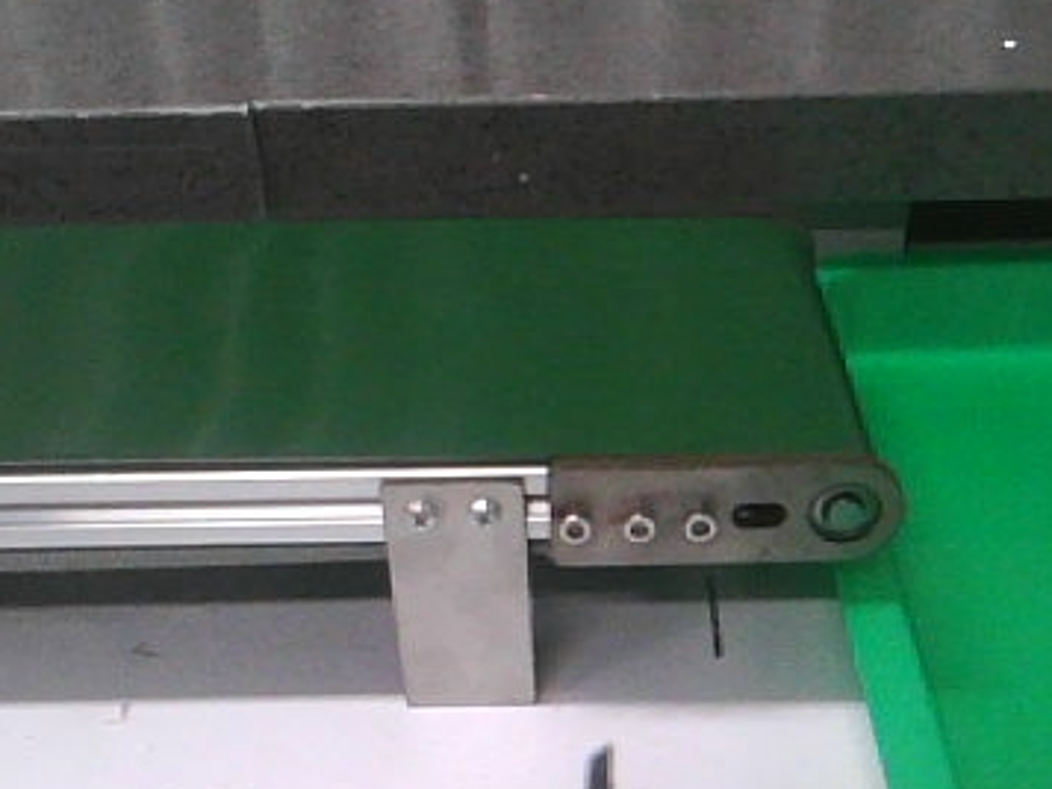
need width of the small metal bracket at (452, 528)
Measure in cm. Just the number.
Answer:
3.3
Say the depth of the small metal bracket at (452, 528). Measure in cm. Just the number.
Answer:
33.8
